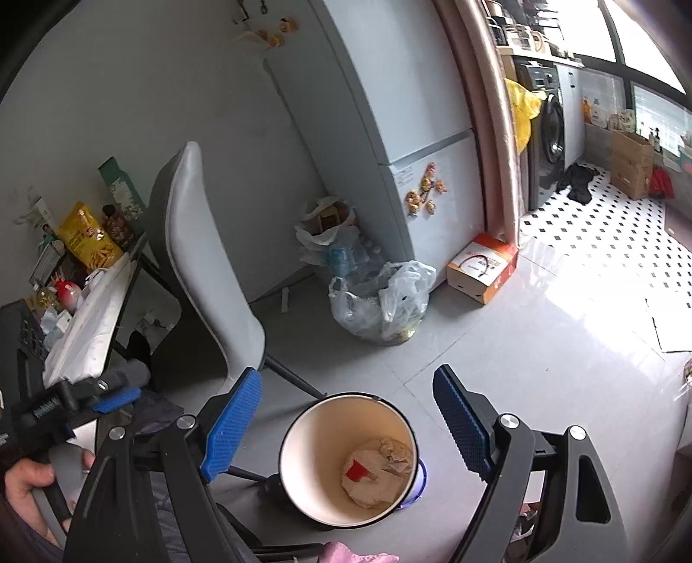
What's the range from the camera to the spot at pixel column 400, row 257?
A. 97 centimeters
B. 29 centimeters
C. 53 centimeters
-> A
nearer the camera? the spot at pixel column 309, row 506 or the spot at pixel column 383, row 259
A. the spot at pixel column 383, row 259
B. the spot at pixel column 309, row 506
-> B
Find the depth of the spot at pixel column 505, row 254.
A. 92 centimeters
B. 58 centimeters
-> A
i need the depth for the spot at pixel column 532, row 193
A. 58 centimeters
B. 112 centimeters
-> B
